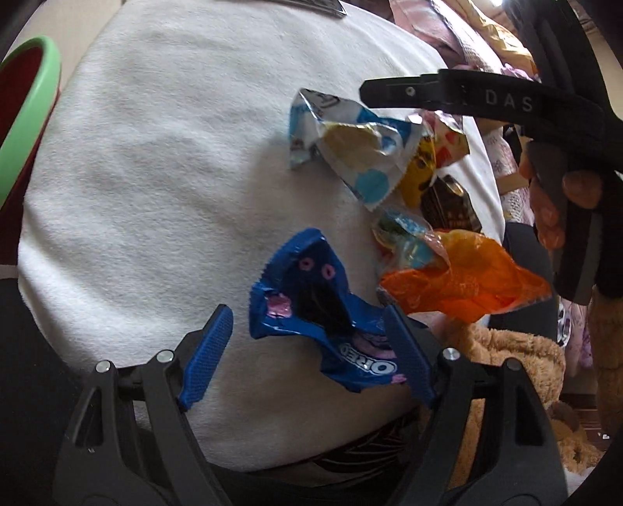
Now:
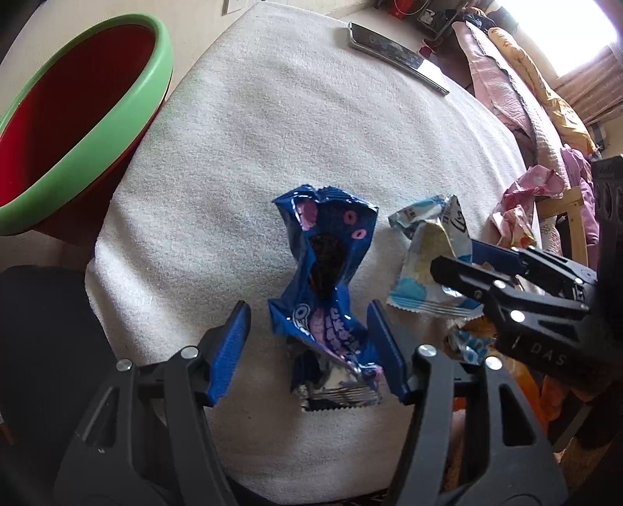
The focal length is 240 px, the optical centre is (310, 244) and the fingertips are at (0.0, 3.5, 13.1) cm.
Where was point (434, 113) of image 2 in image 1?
[325, 34]
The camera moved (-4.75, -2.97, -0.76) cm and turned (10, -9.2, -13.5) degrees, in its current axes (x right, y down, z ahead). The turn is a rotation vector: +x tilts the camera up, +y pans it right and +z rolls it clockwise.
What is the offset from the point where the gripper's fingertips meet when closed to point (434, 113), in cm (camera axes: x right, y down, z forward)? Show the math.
In image 1: (325, 34)
Lens distortion: too large to triangulate
Depth: about 22.7 cm
Right of the camera: about 14.8 cm
Down from the camera: about -15.6 cm
From the fingertips = (right, down, depth) - fingertips = (14.8, -15.6, 22.7) - (0.0, 3.5, 13.1) = (14.8, -19.1, 9.6) cm
Would the fingertips close on that exact spot? no
